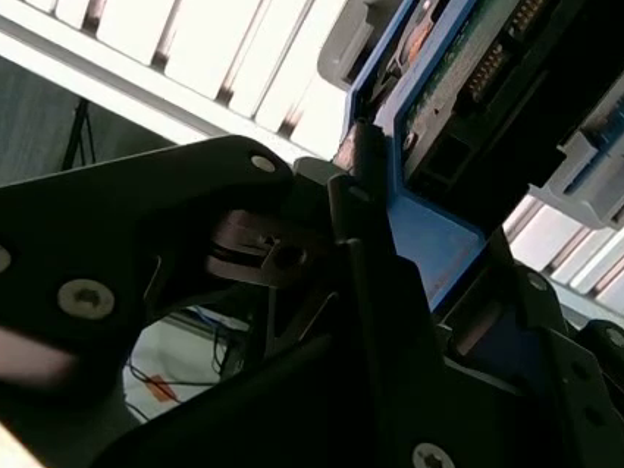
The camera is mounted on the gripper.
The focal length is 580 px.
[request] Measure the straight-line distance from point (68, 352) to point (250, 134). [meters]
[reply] 0.296 m
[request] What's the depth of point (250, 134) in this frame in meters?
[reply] 0.353 m
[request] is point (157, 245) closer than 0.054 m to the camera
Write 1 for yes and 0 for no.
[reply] 0
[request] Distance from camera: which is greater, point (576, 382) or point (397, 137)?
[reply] point (397, 137)
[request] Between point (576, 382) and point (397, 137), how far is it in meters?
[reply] 0.080 m
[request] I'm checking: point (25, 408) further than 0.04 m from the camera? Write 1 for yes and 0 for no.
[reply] 1
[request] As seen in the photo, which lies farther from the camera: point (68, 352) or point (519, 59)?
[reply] point (519, 59)
